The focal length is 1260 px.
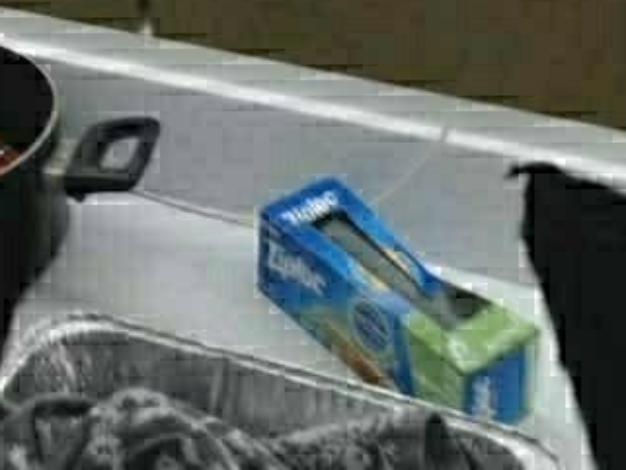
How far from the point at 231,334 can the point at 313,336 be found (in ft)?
0.162

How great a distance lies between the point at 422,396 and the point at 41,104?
31.9 cm

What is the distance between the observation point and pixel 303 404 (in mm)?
665

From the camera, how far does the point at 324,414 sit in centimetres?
66.0

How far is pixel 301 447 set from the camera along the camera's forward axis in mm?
657

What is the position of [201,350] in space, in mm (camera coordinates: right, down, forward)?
(-60, 62, 687)

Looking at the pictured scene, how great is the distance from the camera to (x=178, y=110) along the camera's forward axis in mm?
836

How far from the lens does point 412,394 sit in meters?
0.700

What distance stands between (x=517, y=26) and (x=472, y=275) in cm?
44.2

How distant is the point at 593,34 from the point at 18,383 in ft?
1.319

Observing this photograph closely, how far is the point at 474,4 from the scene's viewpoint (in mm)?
378

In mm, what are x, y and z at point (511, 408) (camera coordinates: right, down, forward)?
(108, 94, 696)

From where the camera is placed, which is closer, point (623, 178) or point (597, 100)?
point (597, 100)

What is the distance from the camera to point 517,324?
682 millimetres

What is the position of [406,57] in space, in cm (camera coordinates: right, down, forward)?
(3.0, -5.6, 39.7)

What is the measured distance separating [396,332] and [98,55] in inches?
12.16

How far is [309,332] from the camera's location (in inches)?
30.36

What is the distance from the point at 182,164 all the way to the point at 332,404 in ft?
0.859

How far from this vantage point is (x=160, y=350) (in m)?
0.689

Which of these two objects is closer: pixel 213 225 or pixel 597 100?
pixel 597 100
